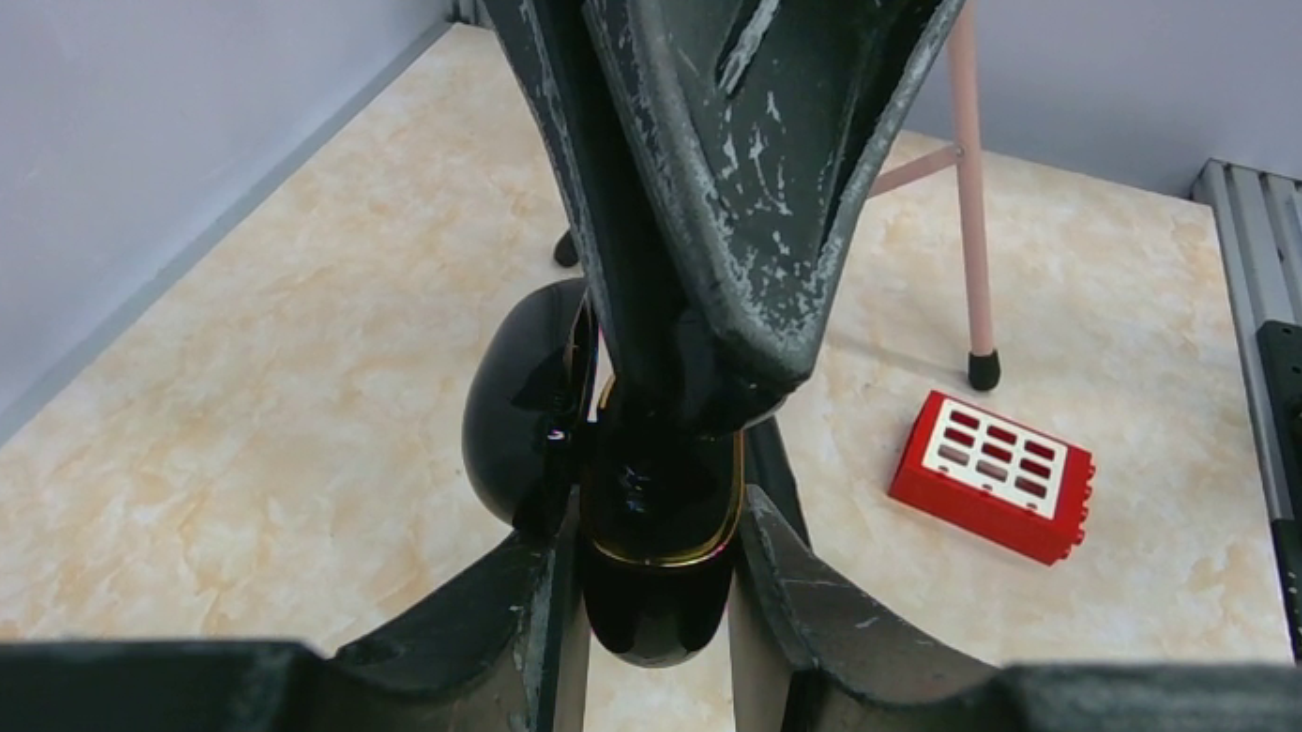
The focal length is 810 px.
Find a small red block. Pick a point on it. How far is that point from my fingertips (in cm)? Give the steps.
Where the fingertips would meet: at (656, 505), depth ≈ 14.9 cm
Small red block: at (993, 475), depth ≈ 44.5 cm
Forward = object depth - fingertip depth = 44.5 - 14.9 = 29.6 cm
Right of the fingertips ≈ 18.5 cm
Down from the fingertips ≈ 2.3 cm
Total distance = √(forward² + right² + down²) = √(29.6² + 18.5² + 2.3²) = 35.0 cm
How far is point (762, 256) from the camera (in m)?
0.096
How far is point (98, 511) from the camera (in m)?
0.431
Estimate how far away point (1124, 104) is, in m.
0.706
